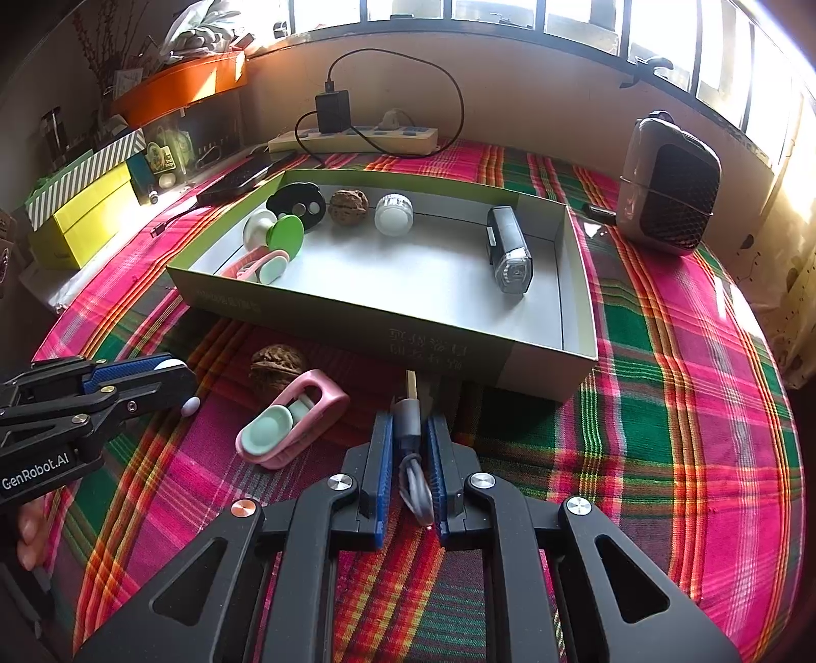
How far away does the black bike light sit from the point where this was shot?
Maybe 16 cm.
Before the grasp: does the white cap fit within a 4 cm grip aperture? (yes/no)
yes
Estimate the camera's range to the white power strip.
Depth: 36 cm.
